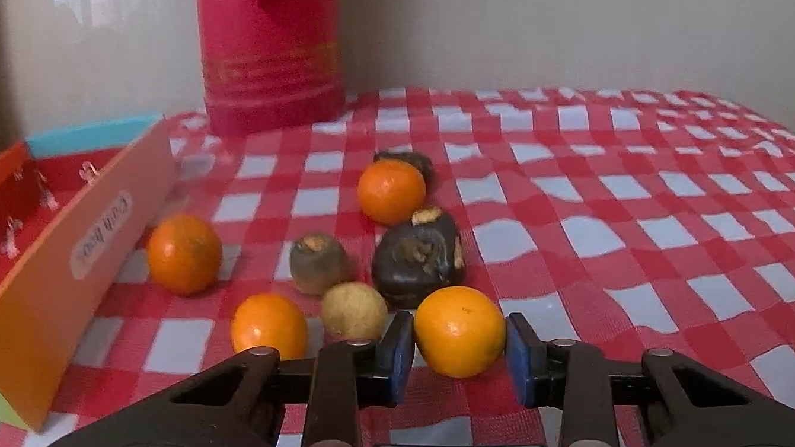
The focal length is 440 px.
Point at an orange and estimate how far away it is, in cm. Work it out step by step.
Position in the image: (459, 327)
Opposite edges: (439, 289), (481, 372)
Span in the image = √((481 - 439)² + (372 - 289)²) = 93 px
Real span ≈ 3.0 cm
Distance = focal length · real span / span in the image = 440 · 3.0 / 93 = 14.2 cm
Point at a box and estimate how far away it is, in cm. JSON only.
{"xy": [80, 172], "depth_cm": 26.9}
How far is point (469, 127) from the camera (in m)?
0.393
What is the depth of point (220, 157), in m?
0.337
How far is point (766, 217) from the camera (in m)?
0.283
